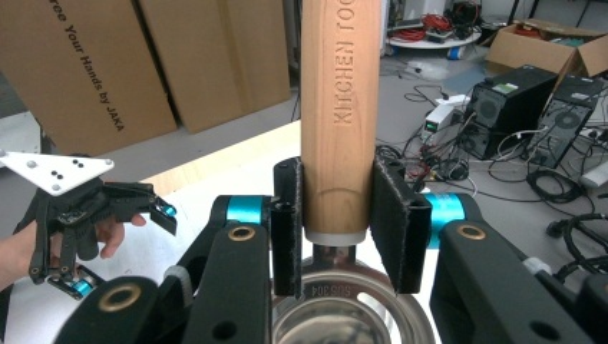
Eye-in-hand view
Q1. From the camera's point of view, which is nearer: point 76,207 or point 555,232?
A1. point 76,207

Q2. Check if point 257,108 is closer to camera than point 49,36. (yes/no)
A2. no

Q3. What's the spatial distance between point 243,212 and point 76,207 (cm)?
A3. 34.1cm

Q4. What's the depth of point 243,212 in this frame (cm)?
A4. 8.0cm

